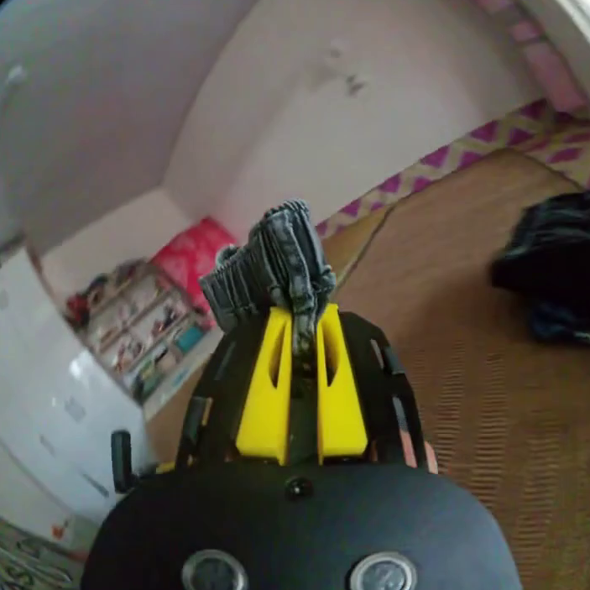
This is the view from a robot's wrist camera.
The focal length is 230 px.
3D distance between the spot at pixel (357, 195) and the spot at pixel (303, 162) (feet): 2
lens-to-spot at pixel (138, 248) distance (feet): 10
the spot at pixel (357, 195) depth (from camera) (feet): 6
range to the spot at pixel (303, 162) (feet): 7
camera depth of the spot at pixel (136, 388) (feet): 8
